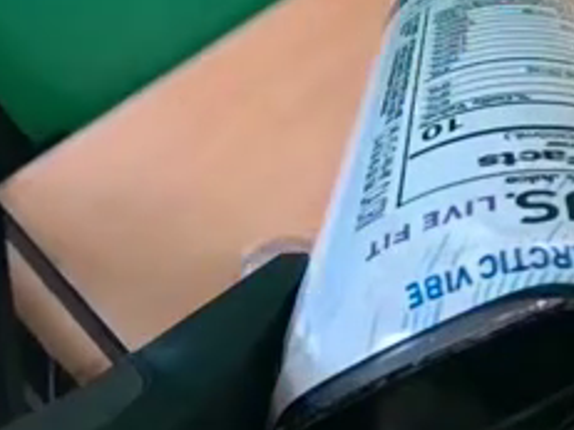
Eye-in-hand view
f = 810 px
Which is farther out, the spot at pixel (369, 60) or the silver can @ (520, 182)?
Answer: the spot at pixel (369, 60)
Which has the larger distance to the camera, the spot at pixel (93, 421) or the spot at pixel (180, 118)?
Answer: the spot at pixel (180, 118)
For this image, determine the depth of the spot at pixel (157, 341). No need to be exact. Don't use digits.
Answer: eighty-three millimetres
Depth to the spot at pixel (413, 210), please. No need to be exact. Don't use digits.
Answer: eighty-four millimetres
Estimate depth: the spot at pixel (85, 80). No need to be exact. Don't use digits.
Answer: three hundred eleven millimetres
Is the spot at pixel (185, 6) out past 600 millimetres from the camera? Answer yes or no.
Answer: no
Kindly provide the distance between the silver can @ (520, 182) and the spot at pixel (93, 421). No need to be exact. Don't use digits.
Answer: forty-five millimetres
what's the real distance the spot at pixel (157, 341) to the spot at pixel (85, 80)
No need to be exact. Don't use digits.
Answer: two hundred forty-four millimetres
